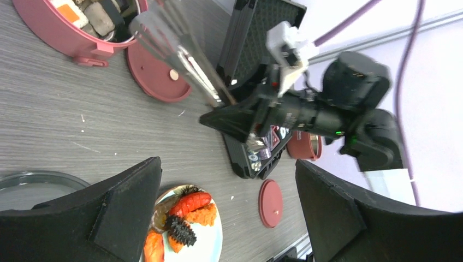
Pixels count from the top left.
Query: Would the hand remain short of the red lid @ (x=169, y=89) following a 10 centimetres forward move along its axis?
Result: Yep
Query: lateral offset of the red sausage from the end effector's fingertips. (Unit: centimeters) Use a full sentence.
Result: I need to move sideways to line up with the red sausage, and the move is 6.2 centimetres to the left.
Query: What forward advance puts the fingertips level with the red sausage? (Unit: centimeters) Use a full sentence.
Result: The forward distance from the fingertips along the approach axis to the red sausage is 9.4 centimetres.
Query: To get my fingers lined up with the plate @ (x=205, y=251), which way and how far do I move sideways? (Unit: centimeters) Use a full sentence.
Result: To be in line with the plate @ (x=205, y=251), the fingertips should slide 4.9 centimetres to the left.
Query: Sideways distance, fingertips to the red lid @ (x=169, y=89)? (Unit: centimeters) Use a full sentence.
Result: For the fingers to line up with the red lid @ (x=169, y=89), the hand should shift 11.5 centimetres to the left.
Query: What distance along the pointing axis separates the jaws from the plate @ (x=205, y=251)? (Unit: centimeters) Use a full sentence.
Result: The remaining forward travel before the fingers are even with the plate @ (x=205, y=251) is 3.5 centimetres.
